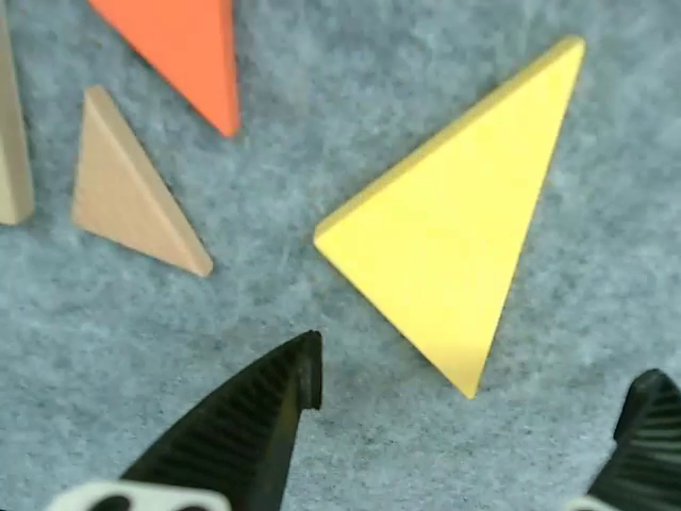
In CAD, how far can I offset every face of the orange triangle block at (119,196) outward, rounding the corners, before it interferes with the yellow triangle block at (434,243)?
31 millimetres.
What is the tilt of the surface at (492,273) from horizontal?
5 deg.
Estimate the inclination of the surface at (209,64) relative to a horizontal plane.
2 deg.
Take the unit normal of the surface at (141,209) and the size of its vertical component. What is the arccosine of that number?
2 deg.
